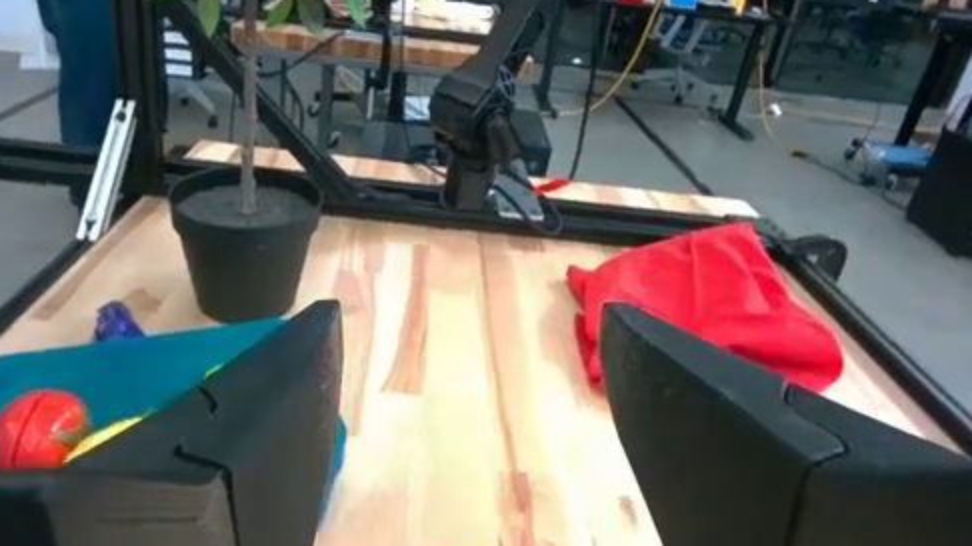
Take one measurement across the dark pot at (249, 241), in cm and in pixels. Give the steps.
Actual span ~ 9.9 cm
Edge pixels: (182, 249), (313, 235)
Span in pixels = sqrt((313 - 182)**2 + (249 - 235)**2) = 132 px
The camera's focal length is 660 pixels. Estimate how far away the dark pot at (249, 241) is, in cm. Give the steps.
Distance from the camera = focal length * actual span / span in pixels = 660 * 9.9 / 132 = 49.5 cm
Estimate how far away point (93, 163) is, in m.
0.74
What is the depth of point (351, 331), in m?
0.54
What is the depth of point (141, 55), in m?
0.65
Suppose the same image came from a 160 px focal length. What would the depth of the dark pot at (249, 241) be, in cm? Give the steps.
Distance from the camera = focal length * actual span / span in pixels = 160 * 9.9 / 132 = 12.0 cm
